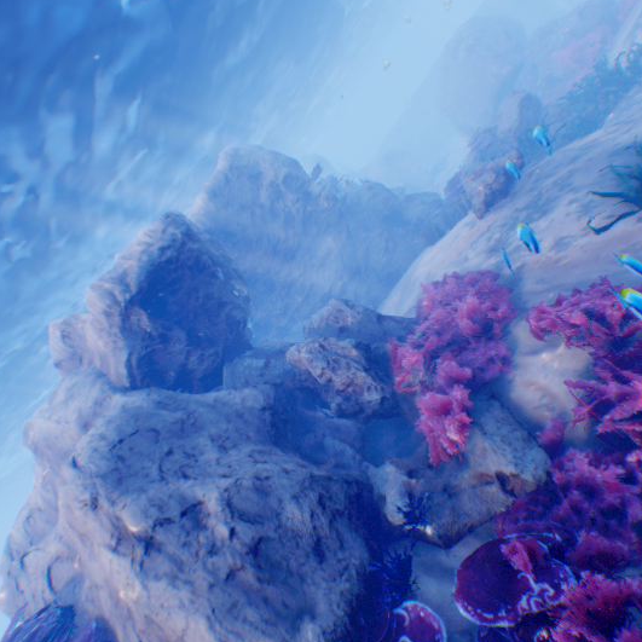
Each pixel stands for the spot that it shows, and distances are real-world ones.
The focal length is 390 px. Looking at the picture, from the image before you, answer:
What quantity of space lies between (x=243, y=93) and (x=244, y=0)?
6406mm

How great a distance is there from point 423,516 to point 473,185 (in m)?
9.01

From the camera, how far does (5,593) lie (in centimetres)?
683

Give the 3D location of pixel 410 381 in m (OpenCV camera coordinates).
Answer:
(1.63, 1.12, 7.13)

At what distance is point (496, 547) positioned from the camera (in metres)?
3.90

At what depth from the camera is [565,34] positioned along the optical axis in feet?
62.7

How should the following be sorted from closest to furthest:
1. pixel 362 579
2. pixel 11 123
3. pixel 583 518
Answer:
1. pixel 583 518
2. pixel 362 579
3. pixel 11 123

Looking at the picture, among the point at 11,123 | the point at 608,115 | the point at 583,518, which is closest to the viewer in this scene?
the point at 583,518

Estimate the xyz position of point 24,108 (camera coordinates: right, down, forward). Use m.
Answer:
(-7.26, -5.19, 9.39)

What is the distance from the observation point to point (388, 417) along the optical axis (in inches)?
303

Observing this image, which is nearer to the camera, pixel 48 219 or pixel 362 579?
pixel 362 579

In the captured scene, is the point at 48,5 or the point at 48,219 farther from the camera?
the point at 48,219

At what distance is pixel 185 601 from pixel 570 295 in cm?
647

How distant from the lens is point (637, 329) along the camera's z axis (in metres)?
4.94

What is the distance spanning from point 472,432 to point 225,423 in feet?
13.8

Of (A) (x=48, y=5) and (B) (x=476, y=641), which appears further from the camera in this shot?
(A) (x=48, y=5)

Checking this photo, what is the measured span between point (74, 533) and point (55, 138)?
10648mm

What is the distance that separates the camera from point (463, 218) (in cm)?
1232

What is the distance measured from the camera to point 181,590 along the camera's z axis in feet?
15.0

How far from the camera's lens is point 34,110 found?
31.8 feet

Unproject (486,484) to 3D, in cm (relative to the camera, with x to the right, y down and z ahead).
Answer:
(217, 215, 509)

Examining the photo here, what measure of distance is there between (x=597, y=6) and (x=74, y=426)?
25.8 metres

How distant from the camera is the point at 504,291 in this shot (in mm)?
6936
